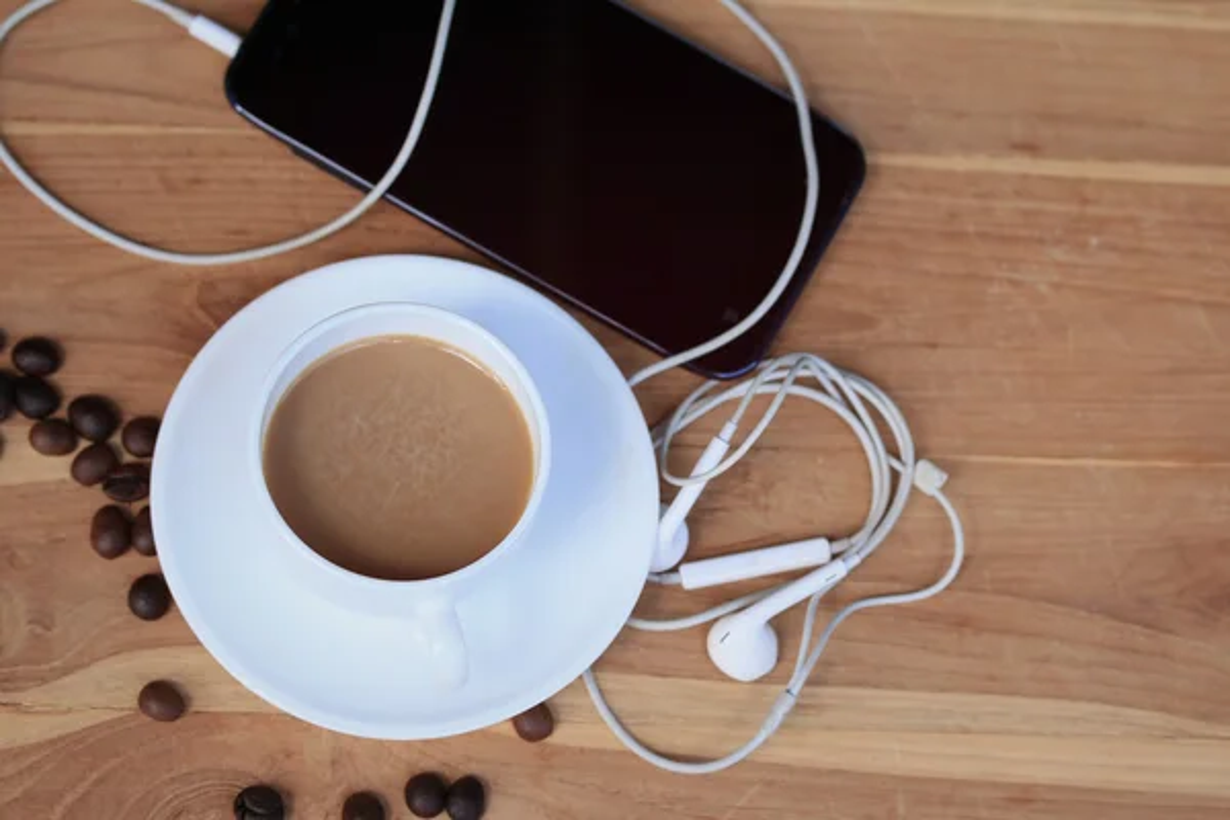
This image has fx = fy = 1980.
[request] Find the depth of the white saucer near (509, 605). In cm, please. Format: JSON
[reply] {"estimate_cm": 48.2}
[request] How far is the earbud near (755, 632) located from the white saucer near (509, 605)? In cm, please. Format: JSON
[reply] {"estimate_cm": 6.6}
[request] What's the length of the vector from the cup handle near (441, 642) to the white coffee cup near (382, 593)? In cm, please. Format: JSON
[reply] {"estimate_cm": 1.8}
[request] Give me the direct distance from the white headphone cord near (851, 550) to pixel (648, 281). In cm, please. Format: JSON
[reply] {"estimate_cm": 8.8}
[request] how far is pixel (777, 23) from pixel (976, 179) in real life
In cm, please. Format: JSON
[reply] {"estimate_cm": 6.8}
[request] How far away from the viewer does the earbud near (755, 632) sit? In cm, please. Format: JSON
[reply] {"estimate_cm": 50.5}
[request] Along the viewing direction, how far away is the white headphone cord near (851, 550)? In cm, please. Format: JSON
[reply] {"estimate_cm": 51.6}
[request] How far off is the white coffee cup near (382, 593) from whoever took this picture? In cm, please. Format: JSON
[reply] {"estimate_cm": 44.9}
